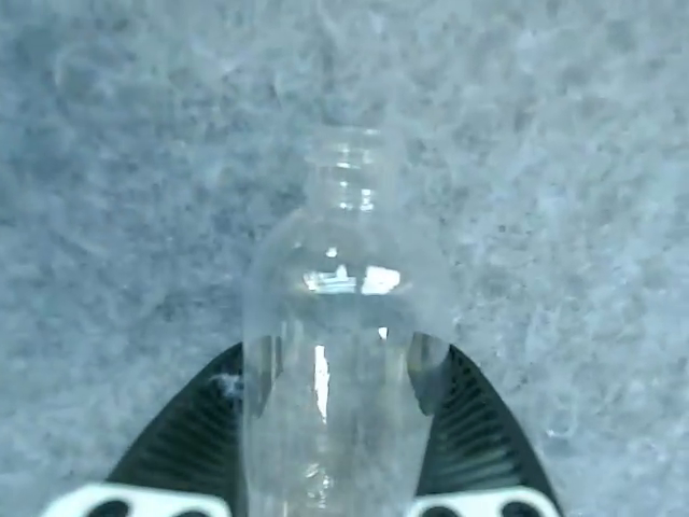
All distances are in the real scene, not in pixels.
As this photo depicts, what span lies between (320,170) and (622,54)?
0.246 ft

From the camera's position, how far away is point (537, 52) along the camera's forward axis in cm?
11.1

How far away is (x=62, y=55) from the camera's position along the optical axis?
103 mm

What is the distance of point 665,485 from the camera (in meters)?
0.137

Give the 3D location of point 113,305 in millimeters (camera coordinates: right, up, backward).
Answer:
(-58, -11, -116)

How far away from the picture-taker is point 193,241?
0.373 feet

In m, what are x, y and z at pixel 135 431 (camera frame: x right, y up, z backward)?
(-0.056, -0.044, -0.124)

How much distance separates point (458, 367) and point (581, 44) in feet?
0.259

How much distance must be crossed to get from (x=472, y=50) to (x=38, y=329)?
4.73 inches

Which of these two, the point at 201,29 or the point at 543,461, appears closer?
the point at 201,29

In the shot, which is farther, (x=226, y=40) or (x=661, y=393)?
(x=661, y=393)

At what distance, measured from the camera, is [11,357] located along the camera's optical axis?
0.382 ft

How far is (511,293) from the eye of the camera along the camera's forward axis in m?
0.121

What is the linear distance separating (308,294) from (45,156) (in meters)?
0.065

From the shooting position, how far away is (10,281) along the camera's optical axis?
11.3 centimetres

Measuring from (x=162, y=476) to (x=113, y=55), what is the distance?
0.085 metres

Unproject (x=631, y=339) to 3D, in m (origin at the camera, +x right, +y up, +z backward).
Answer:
(0.070, -0.021, -0.125)

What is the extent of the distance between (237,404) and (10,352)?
0.202ft

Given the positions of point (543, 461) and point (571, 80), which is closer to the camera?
point (571, 80)

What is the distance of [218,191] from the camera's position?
11.2cm

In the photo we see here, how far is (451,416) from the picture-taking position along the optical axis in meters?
0.095
